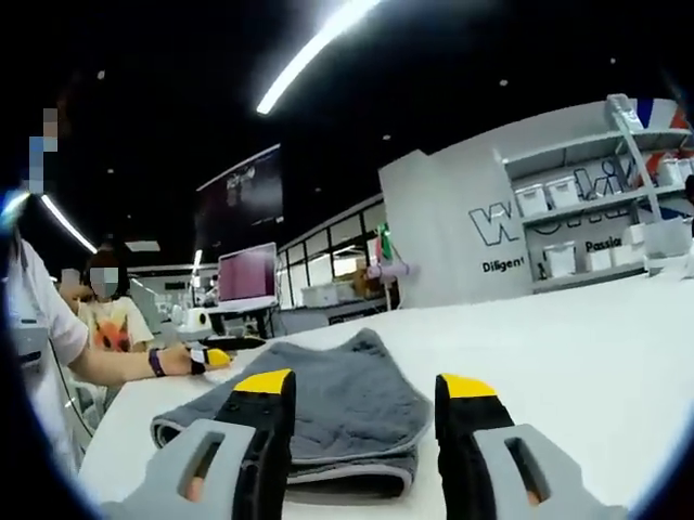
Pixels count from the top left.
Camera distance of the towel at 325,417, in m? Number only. 0.2
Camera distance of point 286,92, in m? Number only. 1.6
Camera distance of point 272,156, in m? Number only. 0.8
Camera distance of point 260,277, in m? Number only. 0.9
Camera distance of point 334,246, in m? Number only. 5.0
